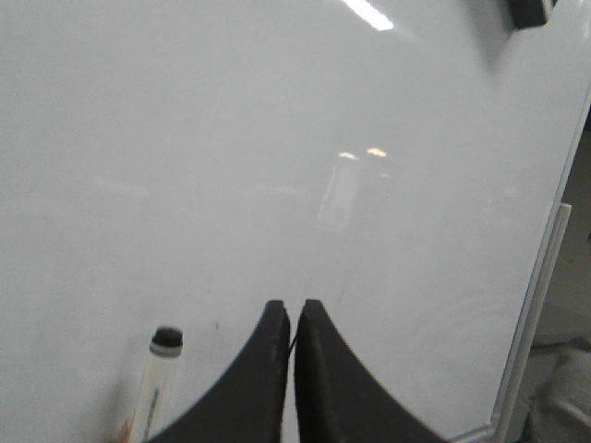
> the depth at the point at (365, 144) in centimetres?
31.8
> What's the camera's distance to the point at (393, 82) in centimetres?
32.6
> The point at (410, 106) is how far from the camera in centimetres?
34.5
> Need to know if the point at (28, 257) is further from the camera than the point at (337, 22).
No.
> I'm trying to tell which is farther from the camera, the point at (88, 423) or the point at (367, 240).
point at (367, 240)
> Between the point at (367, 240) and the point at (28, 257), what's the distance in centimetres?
22.6
